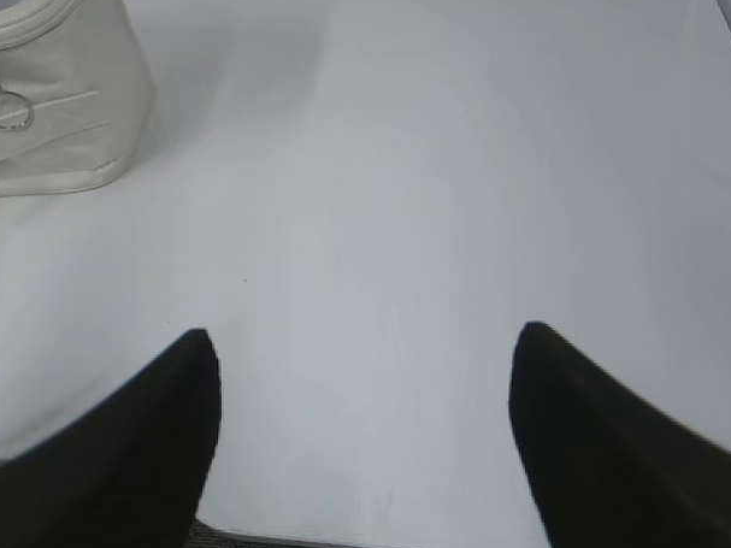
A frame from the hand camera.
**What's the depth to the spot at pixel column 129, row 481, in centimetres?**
In this image, the depth of the spot at pixel column 129, row 481 is roughly 8.0 centimetres.

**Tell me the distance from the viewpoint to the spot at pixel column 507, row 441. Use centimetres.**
The distance from the camera to the spot at pixel column 507, row 441 is 31.0 centimetres.

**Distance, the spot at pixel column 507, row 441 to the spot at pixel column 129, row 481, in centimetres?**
From the spot at pixel column 507, row 441 to the spot at pixel column 129, row 481 it is 26.0 centimetres.

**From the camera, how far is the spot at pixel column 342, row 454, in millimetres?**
Measured from the camera, the spot at pixel column 342, row 454 is 309 millimetres away.

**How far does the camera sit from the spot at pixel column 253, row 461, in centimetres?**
The spot at pixel column 253, row 461 appears at a camera distance of 30.8 centimetres.

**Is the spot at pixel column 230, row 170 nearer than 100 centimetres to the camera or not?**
Yes.

